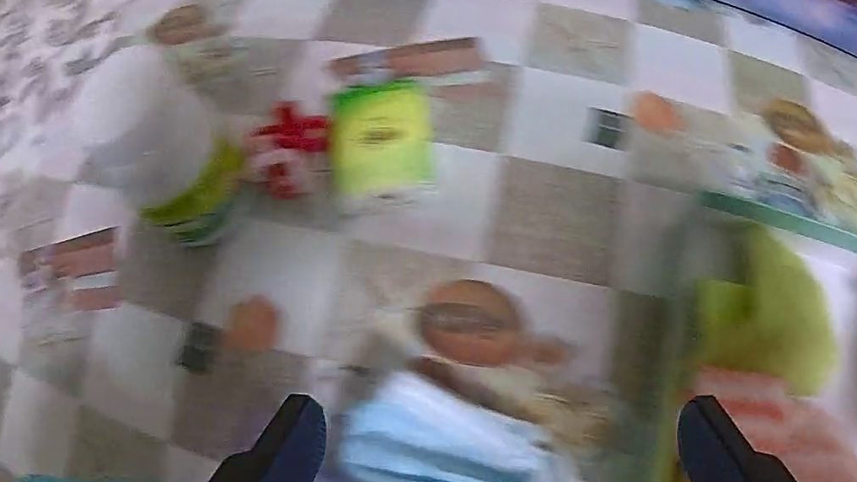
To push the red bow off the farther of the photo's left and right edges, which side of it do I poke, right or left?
Left
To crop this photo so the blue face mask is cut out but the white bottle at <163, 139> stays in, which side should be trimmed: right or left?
Right
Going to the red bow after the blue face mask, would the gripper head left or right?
Left
